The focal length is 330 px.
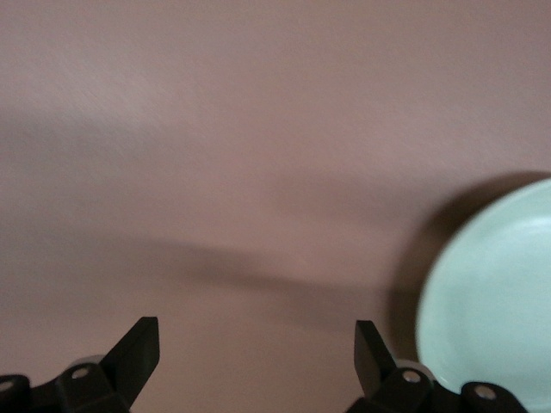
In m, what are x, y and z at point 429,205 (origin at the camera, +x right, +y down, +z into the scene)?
(0.104, -0.003, 0.228)

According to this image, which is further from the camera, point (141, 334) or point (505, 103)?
point (505, 103)

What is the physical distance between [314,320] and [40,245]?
0.664 ft

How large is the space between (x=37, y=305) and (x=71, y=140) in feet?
0.407

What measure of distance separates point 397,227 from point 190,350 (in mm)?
175

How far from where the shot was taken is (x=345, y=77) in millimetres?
213

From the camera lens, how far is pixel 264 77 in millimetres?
213

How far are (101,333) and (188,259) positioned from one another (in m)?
0.089

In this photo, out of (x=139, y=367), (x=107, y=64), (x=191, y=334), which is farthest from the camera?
(x=191, y=334)

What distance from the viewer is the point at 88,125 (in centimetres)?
21.8

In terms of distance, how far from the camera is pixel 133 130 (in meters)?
0.219

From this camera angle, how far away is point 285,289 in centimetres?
23.9

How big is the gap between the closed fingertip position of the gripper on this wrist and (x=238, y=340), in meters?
0.090

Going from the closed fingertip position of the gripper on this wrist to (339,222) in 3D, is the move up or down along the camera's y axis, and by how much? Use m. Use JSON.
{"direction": "up", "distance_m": 0.054}

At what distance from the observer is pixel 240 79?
213 millimetres

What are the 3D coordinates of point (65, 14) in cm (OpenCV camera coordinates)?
(-13.2, -12.2, 20.6)

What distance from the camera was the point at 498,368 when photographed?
9.53 inches

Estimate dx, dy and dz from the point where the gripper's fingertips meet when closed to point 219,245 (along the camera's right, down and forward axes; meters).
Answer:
(-0.031, -0.038, 0.069)

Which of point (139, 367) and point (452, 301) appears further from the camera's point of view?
point (452, 301)

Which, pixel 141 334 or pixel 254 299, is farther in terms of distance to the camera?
pixel 254 299

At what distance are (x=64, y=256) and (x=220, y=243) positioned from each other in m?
0.112

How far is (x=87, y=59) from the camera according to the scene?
0.693 ft

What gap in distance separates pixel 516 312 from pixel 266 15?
0.865 ft

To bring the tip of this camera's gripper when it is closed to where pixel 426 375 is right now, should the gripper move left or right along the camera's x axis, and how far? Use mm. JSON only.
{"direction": "right", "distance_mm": 59}

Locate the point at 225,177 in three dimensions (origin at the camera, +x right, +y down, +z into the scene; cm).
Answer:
(-3.6, -2.2, 22.5)

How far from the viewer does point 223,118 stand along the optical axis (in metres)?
0.218

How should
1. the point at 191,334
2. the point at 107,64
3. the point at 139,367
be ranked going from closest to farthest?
the point at 139,367
the point at 107,64
the point at 191,334
